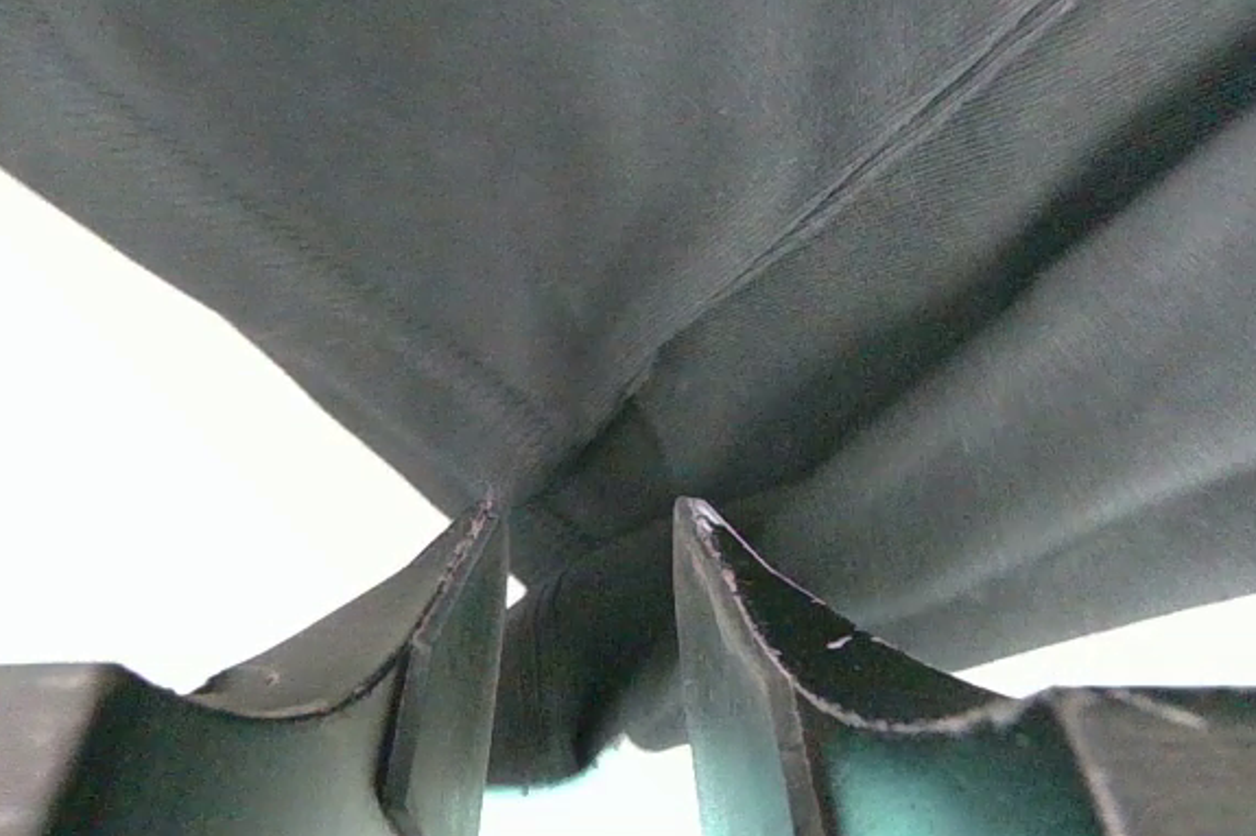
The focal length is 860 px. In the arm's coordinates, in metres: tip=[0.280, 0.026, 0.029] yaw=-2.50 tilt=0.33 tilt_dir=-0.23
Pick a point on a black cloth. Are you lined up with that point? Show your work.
Black cloth: pixel (835, 215)
Spot straight below the gripper: (602, 475)
Error right in the picture ≈ 0.034 m
Error up in the picture ≈ 0.053 m
Picture right, in the arm's axes = (cos(yaw), sin(yaw)) = (cos(-2.50), sin(-2.50)) = (-0.801, -0.598)
Picture up, in the arm's axes = (-sin(yaw), cos(yaw)) = (0.598, -0.801)
Move = error right × picture right + error up × picture up = 0.034 × (-0.801, -0.598) + 0.053 × (0.598, -0.801) = (0.004, -0.063) m
Target = tip + move = (0.280, 0.026) + (0.004, -0.063) = (0.284, -0.037) m
Distance to move = √(0.004² + (-0.063)²) = 0.063 m
Lined up (within 0.02 m)? 0.063 ≥ 0.02, so no
